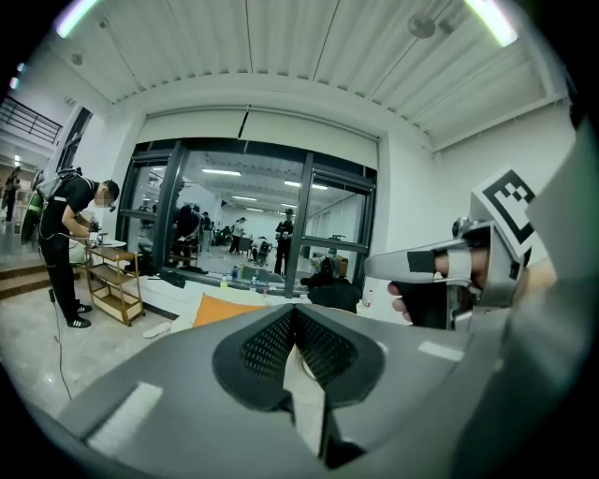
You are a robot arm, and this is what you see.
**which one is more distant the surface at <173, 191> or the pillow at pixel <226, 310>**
Probably the surface at <173, 191>.

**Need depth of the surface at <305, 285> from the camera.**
1.83 meters or so.

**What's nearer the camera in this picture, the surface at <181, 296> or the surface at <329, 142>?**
The surface at <181, 296> is closer.

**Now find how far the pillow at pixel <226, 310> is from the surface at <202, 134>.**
Best guess: 1.92 meters.

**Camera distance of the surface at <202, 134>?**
Approximately 1.28 meters.

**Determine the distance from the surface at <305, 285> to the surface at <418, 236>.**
About 1.62 meters apart.

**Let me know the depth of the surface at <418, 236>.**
About 1.47 meters from the camera.

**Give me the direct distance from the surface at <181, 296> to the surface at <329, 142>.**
I'd say 2.32 meters.

